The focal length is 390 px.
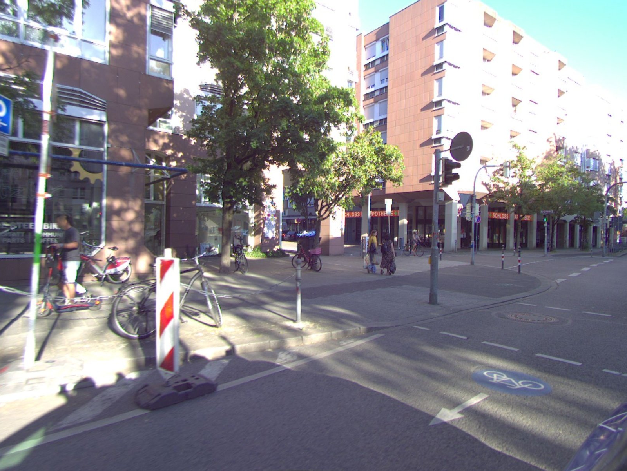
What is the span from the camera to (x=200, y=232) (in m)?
27.2

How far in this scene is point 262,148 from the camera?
11.4 m

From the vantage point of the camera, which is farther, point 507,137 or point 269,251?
point 507,137

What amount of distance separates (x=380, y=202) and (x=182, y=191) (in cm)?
3001

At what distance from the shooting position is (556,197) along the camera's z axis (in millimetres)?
31704

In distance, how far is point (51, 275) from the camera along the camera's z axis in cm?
654

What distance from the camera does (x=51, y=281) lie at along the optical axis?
652 cm

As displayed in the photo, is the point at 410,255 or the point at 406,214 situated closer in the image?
the point at 410,255

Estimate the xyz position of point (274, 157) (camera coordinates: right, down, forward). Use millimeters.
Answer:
(-1323, -2522, 13006)

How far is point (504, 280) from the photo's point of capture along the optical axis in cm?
1285

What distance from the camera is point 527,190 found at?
108 feet

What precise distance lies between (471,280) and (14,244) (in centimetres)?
1307

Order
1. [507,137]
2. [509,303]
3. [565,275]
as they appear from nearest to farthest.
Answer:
1. [509,303]
2. [565,275]
3. [507,137]

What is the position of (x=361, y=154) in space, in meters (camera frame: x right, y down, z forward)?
(1.80, -2.96, 14.82)

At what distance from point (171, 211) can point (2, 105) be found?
14.3m

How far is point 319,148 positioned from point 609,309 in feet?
26.0

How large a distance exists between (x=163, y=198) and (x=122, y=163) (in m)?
9.56

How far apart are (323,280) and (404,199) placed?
2595cm

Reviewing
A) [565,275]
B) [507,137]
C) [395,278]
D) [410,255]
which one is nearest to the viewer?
[395,278]

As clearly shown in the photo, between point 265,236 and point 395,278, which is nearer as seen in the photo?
point 395,278

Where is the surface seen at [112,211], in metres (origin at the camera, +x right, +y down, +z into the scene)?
(-5.72, -0.65, 10.81)

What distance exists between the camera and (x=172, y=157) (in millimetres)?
18299

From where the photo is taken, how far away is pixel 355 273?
14.8 metres
